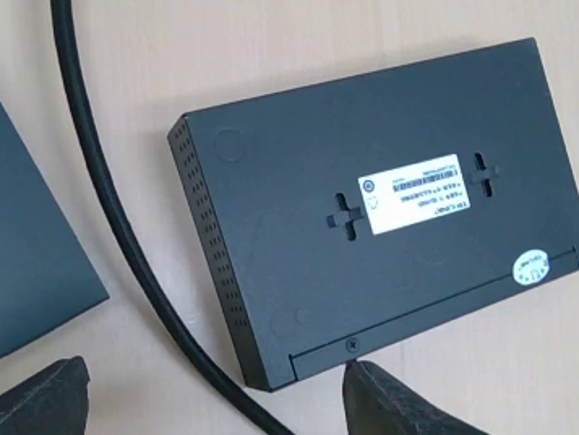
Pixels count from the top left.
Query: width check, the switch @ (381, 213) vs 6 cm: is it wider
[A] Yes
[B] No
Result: A
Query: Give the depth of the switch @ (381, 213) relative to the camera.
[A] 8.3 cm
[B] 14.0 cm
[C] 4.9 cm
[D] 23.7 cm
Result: D
